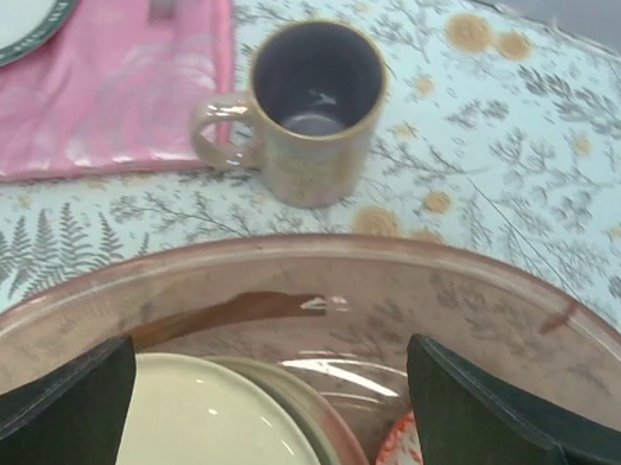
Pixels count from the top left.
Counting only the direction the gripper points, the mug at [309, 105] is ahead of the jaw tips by 29.2cm.
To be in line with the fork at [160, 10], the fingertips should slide 10.1cm to the left.
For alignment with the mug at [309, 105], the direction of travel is right.
